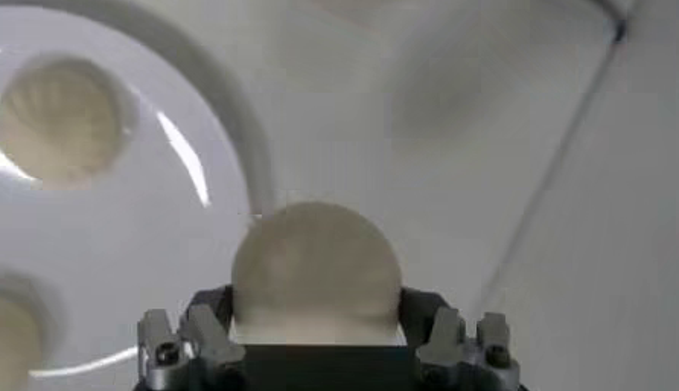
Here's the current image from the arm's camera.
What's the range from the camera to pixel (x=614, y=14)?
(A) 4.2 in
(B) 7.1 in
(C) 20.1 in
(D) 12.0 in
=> C
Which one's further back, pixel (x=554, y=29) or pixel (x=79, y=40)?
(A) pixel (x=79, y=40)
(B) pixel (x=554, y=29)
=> B
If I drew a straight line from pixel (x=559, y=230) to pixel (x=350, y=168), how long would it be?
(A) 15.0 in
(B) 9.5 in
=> B
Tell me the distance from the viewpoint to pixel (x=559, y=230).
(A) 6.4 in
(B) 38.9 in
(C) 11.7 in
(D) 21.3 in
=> D
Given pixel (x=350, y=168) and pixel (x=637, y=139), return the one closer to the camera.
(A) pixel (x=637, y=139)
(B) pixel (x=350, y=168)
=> B
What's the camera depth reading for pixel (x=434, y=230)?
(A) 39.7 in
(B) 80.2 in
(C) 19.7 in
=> C
